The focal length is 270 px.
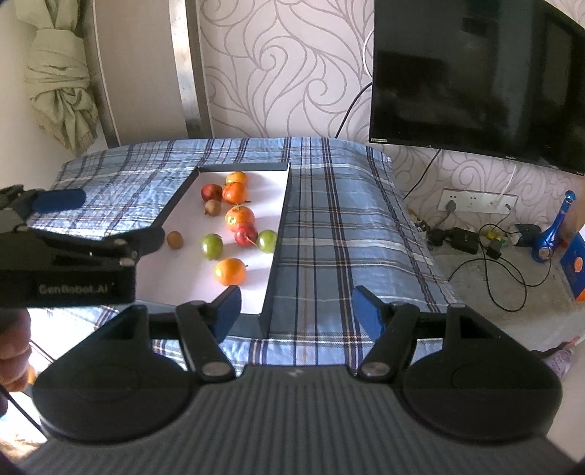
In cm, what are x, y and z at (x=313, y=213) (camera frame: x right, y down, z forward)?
(2.5, -1.7, 40.3)

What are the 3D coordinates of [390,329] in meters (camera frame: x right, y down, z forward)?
(0.028, 0.031, 0.074)

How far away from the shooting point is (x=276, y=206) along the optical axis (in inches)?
16.12

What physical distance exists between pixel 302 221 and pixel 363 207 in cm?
10.0

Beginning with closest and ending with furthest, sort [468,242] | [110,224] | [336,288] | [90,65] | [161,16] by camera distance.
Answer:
[336,288] < [110,224] < [161,16] < [90,65] < [468,242]

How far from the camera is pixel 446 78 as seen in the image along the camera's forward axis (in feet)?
1.702

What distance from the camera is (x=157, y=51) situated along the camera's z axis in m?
0.557

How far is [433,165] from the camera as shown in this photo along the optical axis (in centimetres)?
75.0

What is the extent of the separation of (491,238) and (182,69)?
3.803ft

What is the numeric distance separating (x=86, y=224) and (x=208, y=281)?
0.330m

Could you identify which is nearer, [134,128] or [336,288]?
[336,288]

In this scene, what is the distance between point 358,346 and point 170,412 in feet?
0.711

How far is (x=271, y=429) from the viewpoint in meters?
0.039

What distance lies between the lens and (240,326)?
0.227m

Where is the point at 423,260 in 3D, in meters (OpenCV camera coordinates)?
(0.176, 0.050, 0.349)

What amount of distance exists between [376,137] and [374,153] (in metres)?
0.083

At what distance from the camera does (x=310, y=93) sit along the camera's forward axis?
667 mm

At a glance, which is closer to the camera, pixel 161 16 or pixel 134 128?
pixel 161 16

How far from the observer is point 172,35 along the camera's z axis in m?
0.518

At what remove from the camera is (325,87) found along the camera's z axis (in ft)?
2.142

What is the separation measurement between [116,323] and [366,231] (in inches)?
13.24

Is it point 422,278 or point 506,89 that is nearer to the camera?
point 422,278

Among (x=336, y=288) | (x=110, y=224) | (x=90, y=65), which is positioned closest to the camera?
(x=336, y=288)
